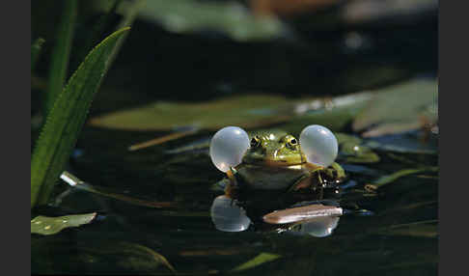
[request] Please give distance of the green leaf @ column 238, row 113 from the lily pad @ column 400, row 109. [cm] Leave out the unit.
[reply] 8.9
[request] Kindly provide the distance between the frog @ column 280, row 166 and pixel column 86, row 202. [cm] Leave out the unit.
[reply] 7.8
[request] What depth does the camera see the lily pad @ column 400, row 109 at (cm)? Leave out the unit.
[reply] 45.0
[request] For my depth test, please say which of pixel column 86, row 202 and the green leaf @ column 238, row 113 is the farther object.
[reply] green leaf @ column 238, row 113
[request] Estimate how far pixel column 358, row 205 lies from pixel column 65, row 134 in the physical scene. [cm] Leave out the unit.
[reply] 11.4
[request] the depth at pixel column 358, row 205 (cm)? Leave out the unit.
[reply] 32.4
[request] distance from camera to the frog @ column 280, row 166 (cm)? Leave out the unit.
[reply] 32.1
